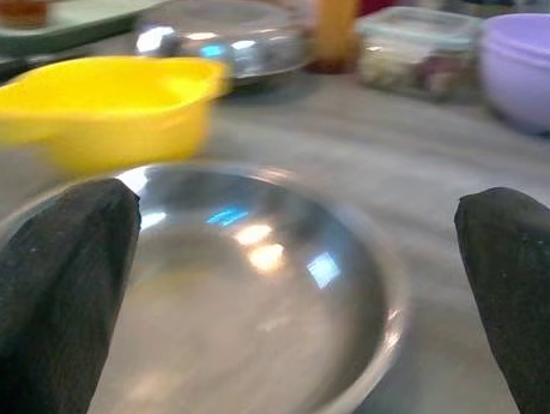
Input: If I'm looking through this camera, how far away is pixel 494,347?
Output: 3.3 inches.
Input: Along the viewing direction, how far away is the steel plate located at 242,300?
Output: 8.2 inches.
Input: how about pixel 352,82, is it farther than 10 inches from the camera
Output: Yes.
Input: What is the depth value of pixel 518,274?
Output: 3.0 inches.
